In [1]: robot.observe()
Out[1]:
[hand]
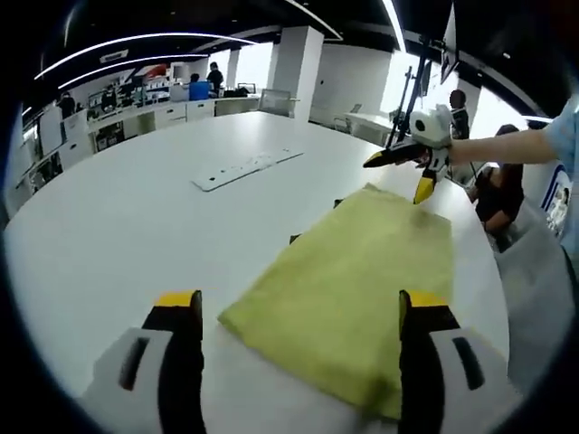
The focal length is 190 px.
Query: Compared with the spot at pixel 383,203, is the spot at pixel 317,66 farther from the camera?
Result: Yes.
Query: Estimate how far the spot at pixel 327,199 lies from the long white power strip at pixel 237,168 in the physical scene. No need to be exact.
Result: 0.19 m.
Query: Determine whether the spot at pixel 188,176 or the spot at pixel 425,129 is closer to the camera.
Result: The spot at pixel 425,129.
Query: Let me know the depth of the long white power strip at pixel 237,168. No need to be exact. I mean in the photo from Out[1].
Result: 0.36 m.
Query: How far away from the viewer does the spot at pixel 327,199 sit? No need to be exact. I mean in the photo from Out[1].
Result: 0.32 m.
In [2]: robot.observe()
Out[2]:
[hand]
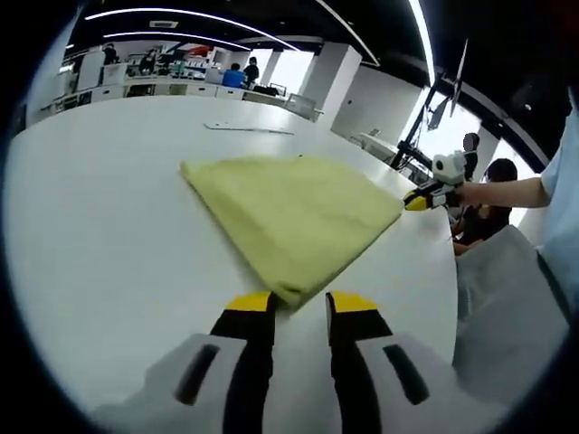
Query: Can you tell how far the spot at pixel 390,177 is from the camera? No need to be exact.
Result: 0.61 m.
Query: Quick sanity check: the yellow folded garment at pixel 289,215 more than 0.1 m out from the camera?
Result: Yes.
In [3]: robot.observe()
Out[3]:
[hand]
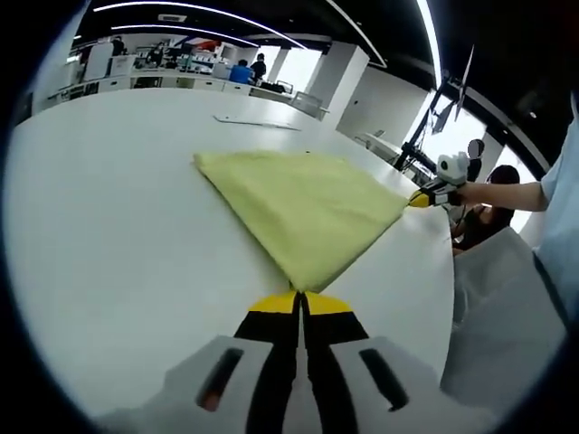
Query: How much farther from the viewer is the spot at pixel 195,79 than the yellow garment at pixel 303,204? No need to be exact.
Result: 1.27 m.
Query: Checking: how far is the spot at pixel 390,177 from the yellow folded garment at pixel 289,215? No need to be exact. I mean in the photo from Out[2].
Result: 0.53 m.
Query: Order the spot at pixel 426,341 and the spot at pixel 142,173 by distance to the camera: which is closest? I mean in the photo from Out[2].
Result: The spot at pixel 426,341.
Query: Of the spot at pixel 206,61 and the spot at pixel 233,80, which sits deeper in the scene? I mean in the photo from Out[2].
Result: The spot at pixel 206,61.
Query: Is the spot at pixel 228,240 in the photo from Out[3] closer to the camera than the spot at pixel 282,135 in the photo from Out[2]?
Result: Yes.
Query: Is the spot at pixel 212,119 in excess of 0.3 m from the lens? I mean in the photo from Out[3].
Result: Yes.
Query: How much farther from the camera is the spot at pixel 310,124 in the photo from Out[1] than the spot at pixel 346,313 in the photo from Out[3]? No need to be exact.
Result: 0.78 m.
